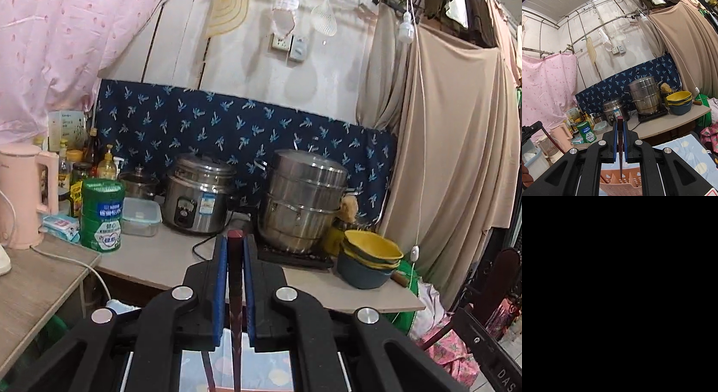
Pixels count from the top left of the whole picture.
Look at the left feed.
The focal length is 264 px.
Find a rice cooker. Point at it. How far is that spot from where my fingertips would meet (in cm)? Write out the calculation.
Where the fingertips would meet: pixel (234, 241), depth ≈ 13.1 cm
Rice cooker: pixel (198, 194), depth ≈ 87.8 cm
Forward = object depth - fingertip depth = 87.8 - 13.1 = 74.7 cm
Right of the fingertips ≈ -12.2 cm
Down from the fingertips ≈ 4.1 cm
Straight-line distance = √(forward² + right² + down²) = √(74.7² + (-12.2)² + 4.1²) = 75.8 cm
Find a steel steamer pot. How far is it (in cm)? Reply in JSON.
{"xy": [300, 199], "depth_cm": 80.4}
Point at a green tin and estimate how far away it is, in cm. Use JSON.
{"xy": [102, 214], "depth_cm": 62.4}
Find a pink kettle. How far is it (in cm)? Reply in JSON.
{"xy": [22, 194], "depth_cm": 46.6}
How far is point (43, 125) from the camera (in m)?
0.815
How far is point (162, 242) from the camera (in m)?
0.816
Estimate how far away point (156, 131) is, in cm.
114.3
